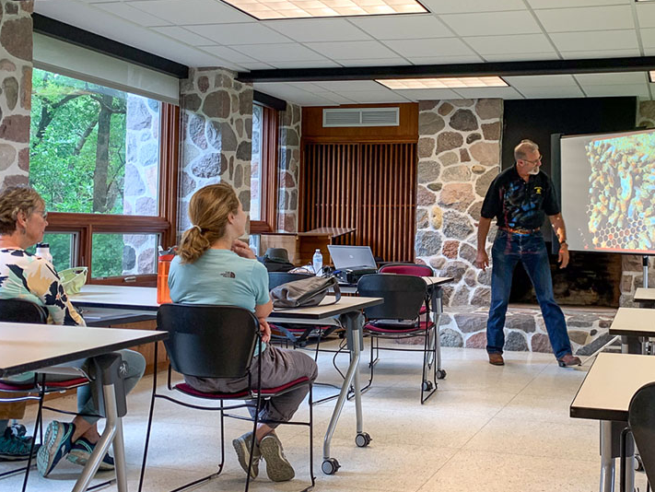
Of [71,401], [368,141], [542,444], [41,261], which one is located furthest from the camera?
[368,141]

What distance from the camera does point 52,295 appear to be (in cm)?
330

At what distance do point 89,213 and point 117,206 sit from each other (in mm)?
442

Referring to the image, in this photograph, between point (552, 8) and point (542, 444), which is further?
point (552, 8)

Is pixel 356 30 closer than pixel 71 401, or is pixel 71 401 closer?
pixel 71 401

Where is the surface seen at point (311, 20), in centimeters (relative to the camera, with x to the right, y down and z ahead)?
(-11, -158, 600)

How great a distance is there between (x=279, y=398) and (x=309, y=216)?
649cm

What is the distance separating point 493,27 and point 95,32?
300 centimetres

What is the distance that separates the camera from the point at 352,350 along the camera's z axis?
13.0 feet

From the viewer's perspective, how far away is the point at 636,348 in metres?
3.53

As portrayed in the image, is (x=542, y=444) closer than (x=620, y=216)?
Yes

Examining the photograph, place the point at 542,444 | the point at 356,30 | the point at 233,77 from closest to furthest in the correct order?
the point at 542,444 < the point at 356,30 < the point at 233,77

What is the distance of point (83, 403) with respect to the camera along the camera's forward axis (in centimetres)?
372

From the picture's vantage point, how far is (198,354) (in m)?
3.15

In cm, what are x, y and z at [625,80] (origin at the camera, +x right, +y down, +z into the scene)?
(272, -150, 765)

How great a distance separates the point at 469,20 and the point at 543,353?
3.47 meters

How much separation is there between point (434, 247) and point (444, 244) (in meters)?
0.11

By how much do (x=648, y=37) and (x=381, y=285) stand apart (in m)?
2.71

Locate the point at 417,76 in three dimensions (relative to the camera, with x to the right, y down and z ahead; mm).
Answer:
(806, -1504, 7562)

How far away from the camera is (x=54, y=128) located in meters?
6.34

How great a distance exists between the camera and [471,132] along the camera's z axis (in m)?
8.92

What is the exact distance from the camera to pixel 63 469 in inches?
147

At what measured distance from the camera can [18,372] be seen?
2.06m
